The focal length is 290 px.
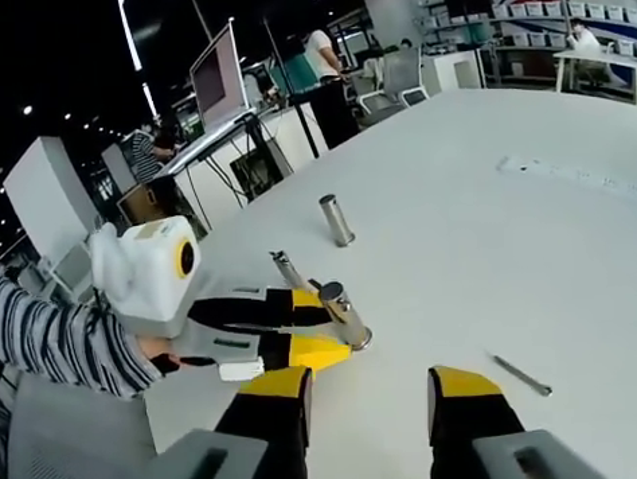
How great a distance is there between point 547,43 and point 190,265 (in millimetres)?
5435

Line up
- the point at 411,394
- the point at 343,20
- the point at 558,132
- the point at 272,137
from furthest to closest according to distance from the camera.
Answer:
the point at 343,20 > the point at 272,137 > the point at 558,132 > the point at 411,394

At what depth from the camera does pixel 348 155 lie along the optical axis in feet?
2.045

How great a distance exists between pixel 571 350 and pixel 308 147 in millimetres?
2148

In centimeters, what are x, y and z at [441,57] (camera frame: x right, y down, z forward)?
(140.6, -222.9, 268.8)

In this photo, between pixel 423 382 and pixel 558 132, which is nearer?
pixel 423 382

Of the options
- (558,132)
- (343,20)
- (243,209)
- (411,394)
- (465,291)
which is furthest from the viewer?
(343,20)

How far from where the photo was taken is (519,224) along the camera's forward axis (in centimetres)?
25.4

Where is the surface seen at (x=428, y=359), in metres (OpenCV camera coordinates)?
(0.081, 0.092, 0.191)

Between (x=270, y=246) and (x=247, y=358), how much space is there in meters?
0.260

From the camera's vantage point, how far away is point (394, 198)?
39.7cm

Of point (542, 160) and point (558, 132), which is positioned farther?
point (558, 132)

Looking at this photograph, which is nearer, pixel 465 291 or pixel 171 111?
pixel 465 291

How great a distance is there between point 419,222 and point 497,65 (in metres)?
5.451

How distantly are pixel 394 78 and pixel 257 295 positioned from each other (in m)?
2.592

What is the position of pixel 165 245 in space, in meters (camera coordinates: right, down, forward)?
(-0.096, 0.003, 0.160)

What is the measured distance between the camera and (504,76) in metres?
3.695

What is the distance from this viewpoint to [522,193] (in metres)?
0.289

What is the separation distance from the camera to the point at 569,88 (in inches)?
80.10

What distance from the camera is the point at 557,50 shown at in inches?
98.99

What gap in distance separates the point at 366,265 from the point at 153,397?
30.7 cm

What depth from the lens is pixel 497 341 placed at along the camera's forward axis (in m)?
0.174

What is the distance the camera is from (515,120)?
47.6cm
